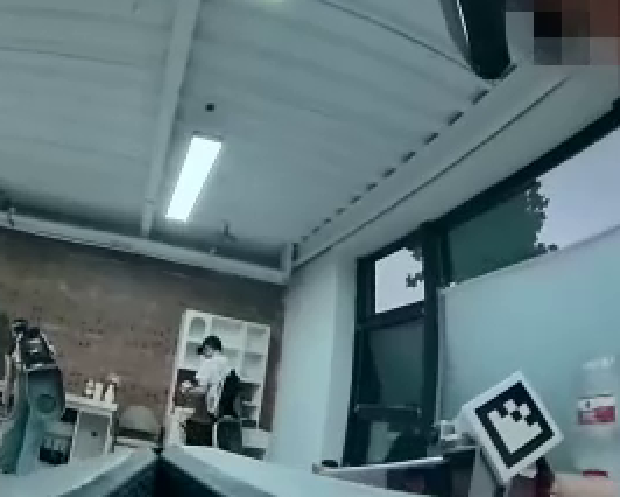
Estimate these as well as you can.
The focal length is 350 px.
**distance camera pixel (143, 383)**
3.487 metres

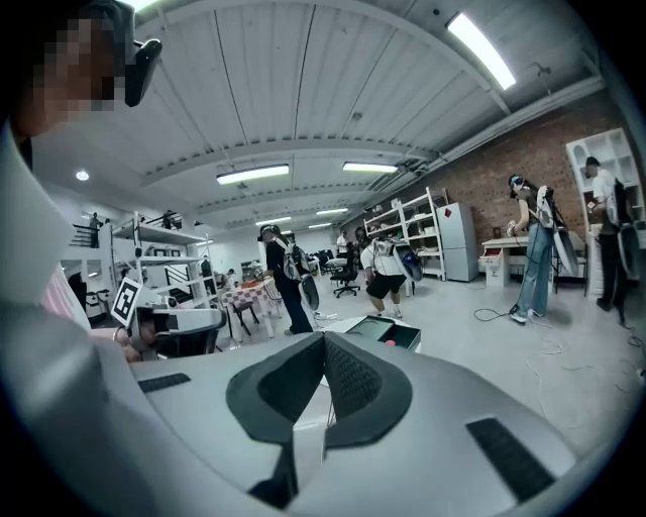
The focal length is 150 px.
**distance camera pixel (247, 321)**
2.748 metres

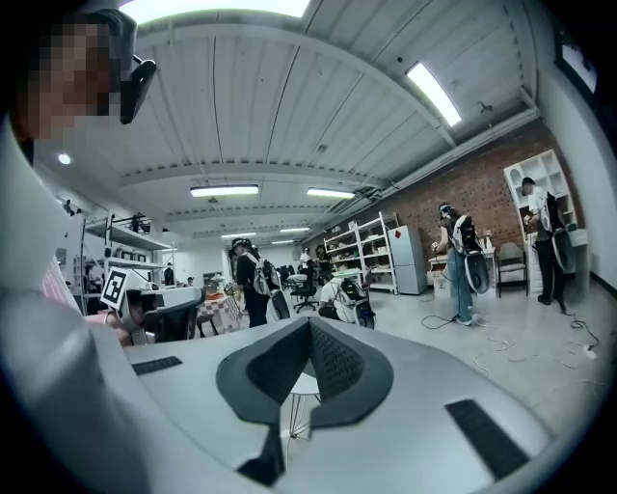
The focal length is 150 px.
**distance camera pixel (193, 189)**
2.014 metres

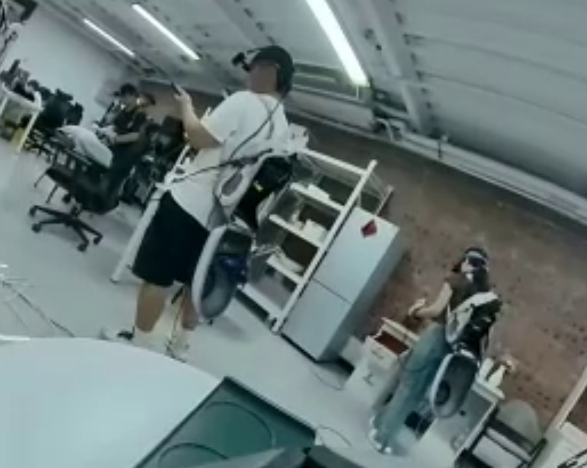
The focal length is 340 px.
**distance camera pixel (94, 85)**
5.015 metres

